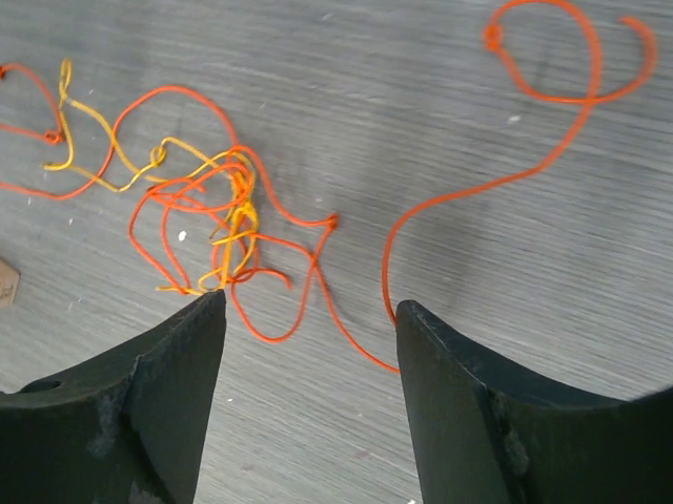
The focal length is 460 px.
Which sits further from the lens, the spot at pixel (86,365) or the spot at pixel (669,265)?
the spot at pixel (669,265)
Need to know the nearer one: the spot at pixel (552,29) or the spot at pixel (177,470).
the spot at pixel (177,470)
What's the camera's distance to the spot at pixel (399,49)?
196 mm
At what distance from the camera does the spot at pixel (313,100) appear?
211 mm
What's the depth to the spot at pixel (244,179)?
229 mm
How far does the spot at pixel (669,265) sit from the spot at pixel (86,365)?
204 mm
